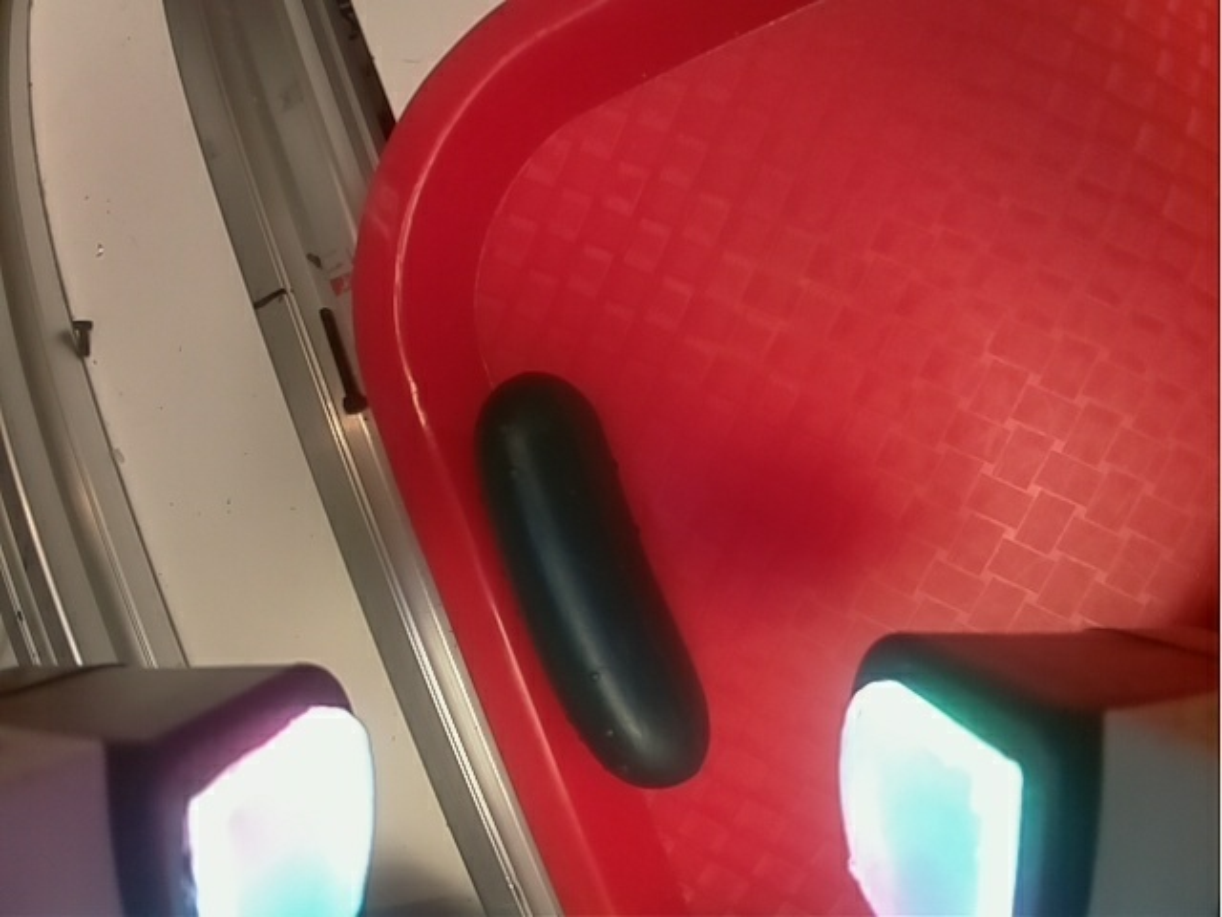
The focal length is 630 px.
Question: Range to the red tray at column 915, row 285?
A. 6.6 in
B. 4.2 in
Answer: B. 4.2 in

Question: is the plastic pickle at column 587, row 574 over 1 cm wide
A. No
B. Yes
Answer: B. Yes

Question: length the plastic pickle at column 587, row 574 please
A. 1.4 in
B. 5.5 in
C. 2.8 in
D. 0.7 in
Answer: C. 2.8 in

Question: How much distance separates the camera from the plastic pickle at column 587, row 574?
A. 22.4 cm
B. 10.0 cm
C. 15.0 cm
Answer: B. 10.0 cm

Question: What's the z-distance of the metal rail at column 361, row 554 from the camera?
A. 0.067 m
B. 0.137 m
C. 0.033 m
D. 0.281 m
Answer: B. 0.137 m

